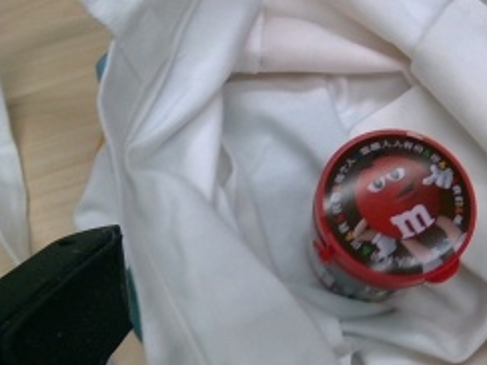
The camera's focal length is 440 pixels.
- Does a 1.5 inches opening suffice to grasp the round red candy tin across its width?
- no
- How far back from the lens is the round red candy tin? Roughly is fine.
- Somewhere near 7 inches.
